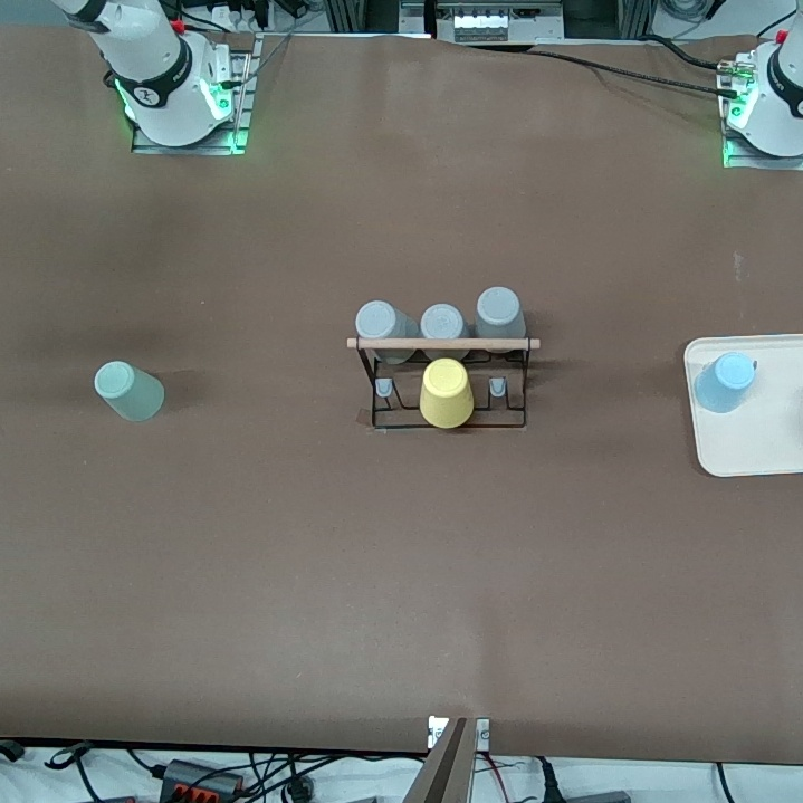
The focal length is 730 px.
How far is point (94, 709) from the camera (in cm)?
97.8
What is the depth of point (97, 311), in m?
1.170
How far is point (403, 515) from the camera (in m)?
1.063
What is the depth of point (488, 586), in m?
1.030
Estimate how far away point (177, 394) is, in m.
1.124
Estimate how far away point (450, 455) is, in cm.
109.3
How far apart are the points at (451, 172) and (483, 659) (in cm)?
78.2
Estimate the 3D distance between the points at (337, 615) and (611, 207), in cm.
78.7
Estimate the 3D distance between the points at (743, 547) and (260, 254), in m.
0.882
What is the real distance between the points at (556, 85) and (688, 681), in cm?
100.3
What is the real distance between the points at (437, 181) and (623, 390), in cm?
47.4
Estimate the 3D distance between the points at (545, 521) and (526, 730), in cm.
28.2
